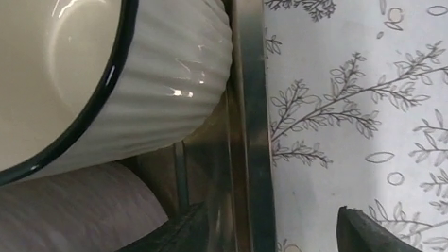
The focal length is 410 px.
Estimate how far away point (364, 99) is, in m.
0.169
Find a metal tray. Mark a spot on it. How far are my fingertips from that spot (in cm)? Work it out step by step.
Where the fingertips would meet: at (271, 217), depth ≈ 14.9 cm
Metal tray: at (210, 171), depth ≈ 18.0 cm
Ahead = object depth - fingertip depth = 18.0 - 14.9 = 3.1 cm
Right of the fingertips ≈ -2.8 cm
Down from the fingertips ≈ -1.7 cm
Total distance = √(ahead² + right² + down²) = √(3.1² + (-2.8)² + (-1.7)²) = 4.5 cm
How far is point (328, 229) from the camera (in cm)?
17.8
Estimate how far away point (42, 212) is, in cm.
12.1
